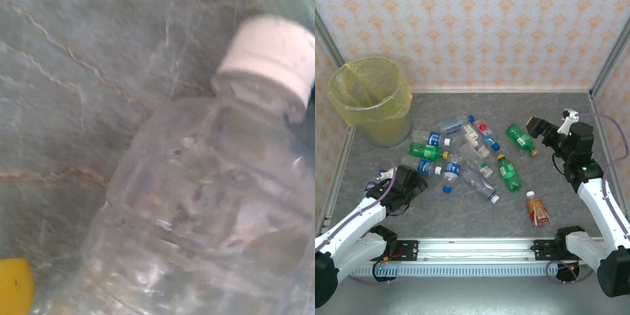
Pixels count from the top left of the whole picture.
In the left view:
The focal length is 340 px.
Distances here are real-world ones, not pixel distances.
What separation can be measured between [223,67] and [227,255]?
72 millimetres

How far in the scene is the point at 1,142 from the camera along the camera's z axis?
123mm

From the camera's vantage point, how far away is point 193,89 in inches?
5.33

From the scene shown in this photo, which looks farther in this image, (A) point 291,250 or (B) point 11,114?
(A) point 291,250

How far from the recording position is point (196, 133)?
0.420 feet

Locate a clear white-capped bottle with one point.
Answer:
[208,209]

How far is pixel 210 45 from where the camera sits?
136 millimetres

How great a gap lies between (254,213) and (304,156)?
3.7cm

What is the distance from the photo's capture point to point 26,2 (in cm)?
12.3

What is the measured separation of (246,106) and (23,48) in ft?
0.275

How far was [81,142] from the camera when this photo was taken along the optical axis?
0.420 feet

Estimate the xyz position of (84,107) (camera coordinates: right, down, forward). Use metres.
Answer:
(-0.027, -0.019, 0.128)

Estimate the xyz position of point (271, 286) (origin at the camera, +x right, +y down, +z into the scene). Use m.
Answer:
(0.050, 0.056, 0.144)

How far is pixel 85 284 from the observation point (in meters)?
0.128

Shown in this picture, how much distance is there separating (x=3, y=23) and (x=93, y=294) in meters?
0.103

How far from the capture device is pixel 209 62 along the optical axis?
0.136 meters
